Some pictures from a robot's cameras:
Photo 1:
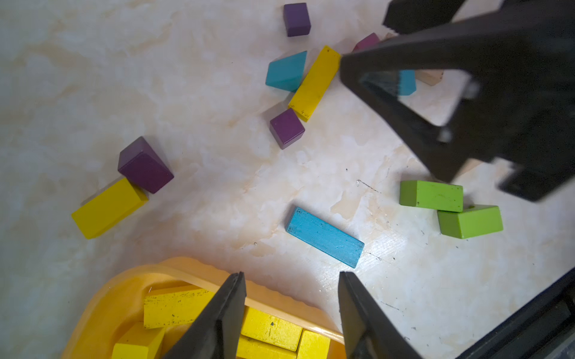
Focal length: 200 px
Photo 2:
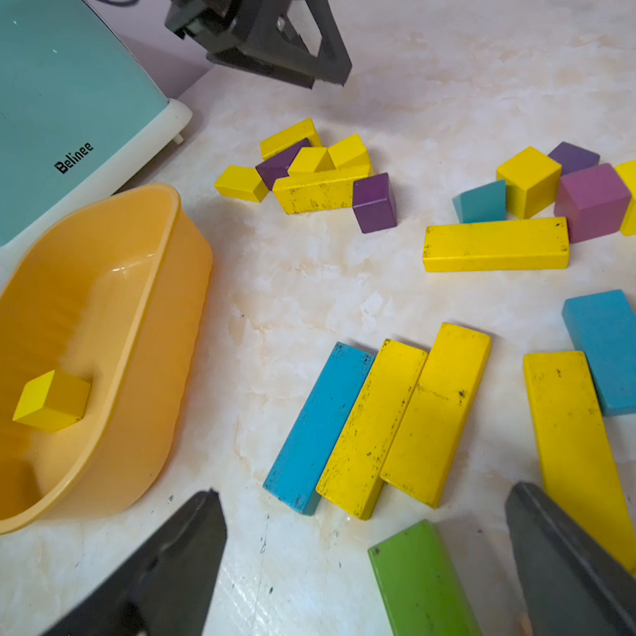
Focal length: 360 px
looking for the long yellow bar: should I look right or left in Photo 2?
right
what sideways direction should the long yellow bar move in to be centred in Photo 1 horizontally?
right
